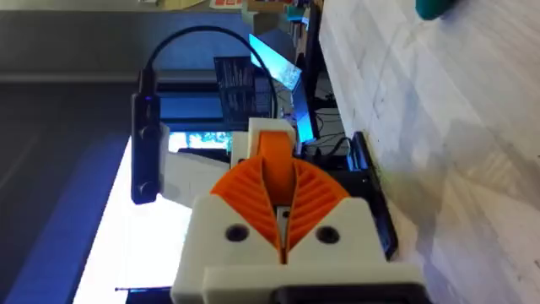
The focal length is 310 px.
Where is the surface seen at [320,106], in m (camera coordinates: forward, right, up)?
(1.135, 0.171, 0.150)

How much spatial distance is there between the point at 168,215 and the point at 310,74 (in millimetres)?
2550

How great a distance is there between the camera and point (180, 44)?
13.459ft

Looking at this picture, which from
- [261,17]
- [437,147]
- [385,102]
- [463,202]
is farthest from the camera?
[261,17]

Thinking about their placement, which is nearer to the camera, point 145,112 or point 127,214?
point 145,112

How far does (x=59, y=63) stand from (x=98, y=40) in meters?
0.636

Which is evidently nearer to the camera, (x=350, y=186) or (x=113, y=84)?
(x=350, y=186)

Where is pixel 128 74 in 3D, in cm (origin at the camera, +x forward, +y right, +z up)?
(411.6, -193.5, 97.4)

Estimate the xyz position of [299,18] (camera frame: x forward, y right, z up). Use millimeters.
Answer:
(1704, 140, 716)

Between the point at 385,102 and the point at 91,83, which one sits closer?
the point at 385,102

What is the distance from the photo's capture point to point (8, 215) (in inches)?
113.10

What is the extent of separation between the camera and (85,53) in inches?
152.57

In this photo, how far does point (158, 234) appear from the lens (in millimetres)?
3063

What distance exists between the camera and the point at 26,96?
3.729 meters

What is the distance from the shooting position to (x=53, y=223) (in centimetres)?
291.2

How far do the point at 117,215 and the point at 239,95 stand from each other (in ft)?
6.118

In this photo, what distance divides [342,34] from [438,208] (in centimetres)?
45.0

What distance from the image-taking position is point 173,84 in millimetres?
4310

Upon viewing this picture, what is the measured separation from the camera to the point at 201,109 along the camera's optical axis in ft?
14.079

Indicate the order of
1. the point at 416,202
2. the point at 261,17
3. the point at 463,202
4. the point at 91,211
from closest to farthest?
the point at 463,202
the point at 416,202
the point at 261,17
the point at 91,211

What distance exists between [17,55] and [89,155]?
5.630ft

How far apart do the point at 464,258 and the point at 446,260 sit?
0.087 feet

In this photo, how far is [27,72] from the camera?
3.963 meters
